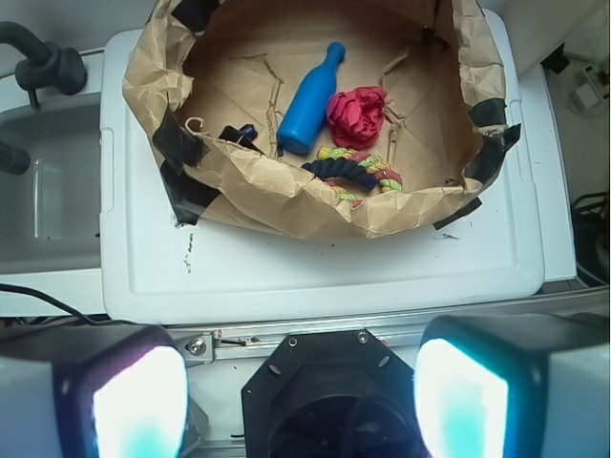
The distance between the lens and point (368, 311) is 26.0 centimeters.
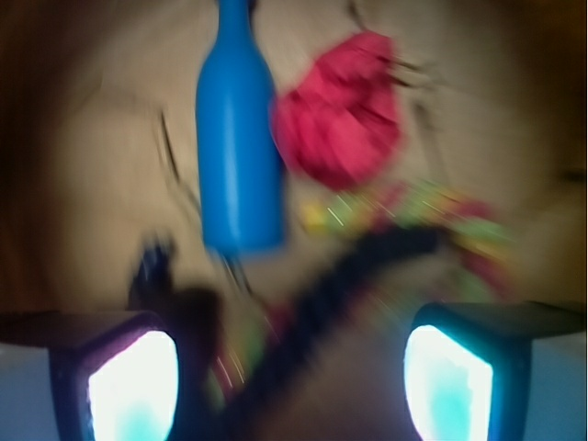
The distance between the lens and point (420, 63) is 11.7 centimeters.
